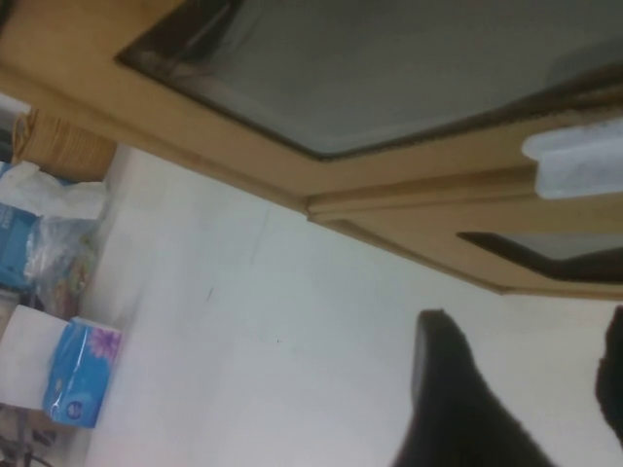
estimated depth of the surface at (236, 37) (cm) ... 14.4
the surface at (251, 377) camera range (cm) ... 54.8
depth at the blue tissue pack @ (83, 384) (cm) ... 82.6
